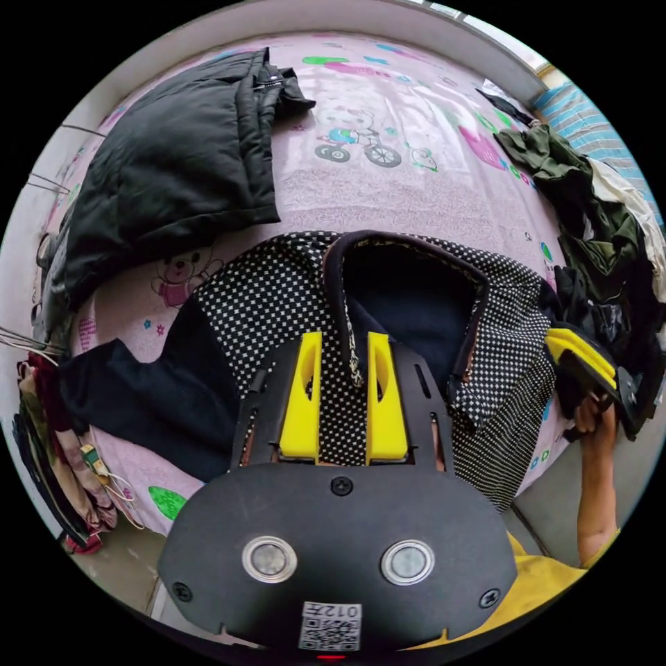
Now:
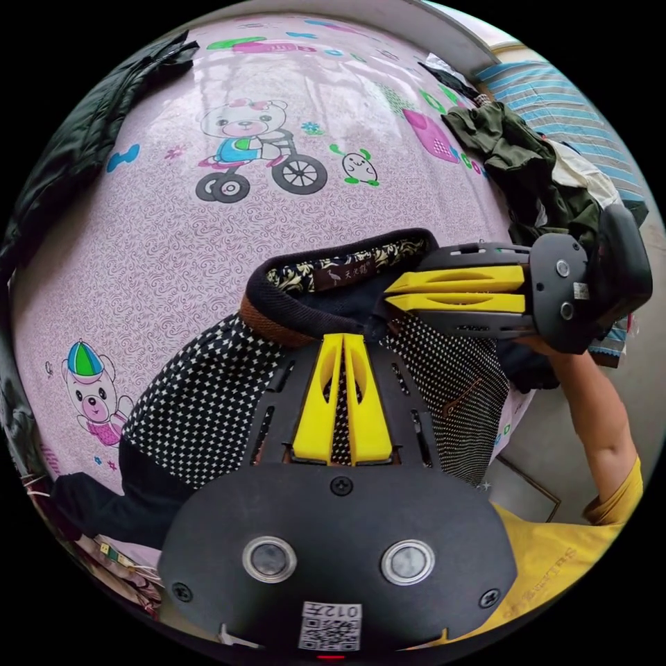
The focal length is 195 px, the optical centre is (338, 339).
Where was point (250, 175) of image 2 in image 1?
[351, 150]
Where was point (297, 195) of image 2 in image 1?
[380, 167]
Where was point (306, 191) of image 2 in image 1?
[386, 165]
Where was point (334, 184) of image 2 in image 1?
[406, 165]
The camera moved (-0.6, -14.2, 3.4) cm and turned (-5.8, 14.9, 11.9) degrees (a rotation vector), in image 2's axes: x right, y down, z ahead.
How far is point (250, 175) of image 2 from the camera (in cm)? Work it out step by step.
Same point in image 1: (351, 150)
Lens distortion: too large to triangulate
Estimated depth ≈ 14.8 cm
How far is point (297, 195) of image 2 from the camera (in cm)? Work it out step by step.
Same point in image 1: (380, 167)
Lens distortion: too large to triangulate
Estimated depth ≈ 16.9 cm
